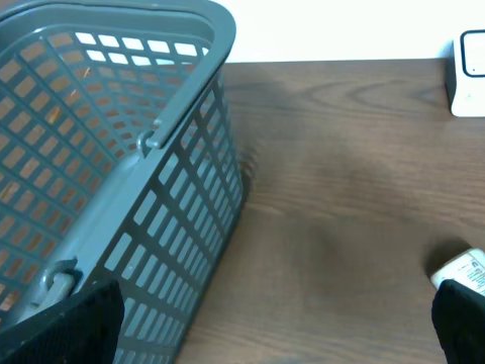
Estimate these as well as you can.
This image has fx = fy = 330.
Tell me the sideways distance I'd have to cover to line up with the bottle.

right: 20.9 cm

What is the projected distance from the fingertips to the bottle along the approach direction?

~20.0 cm

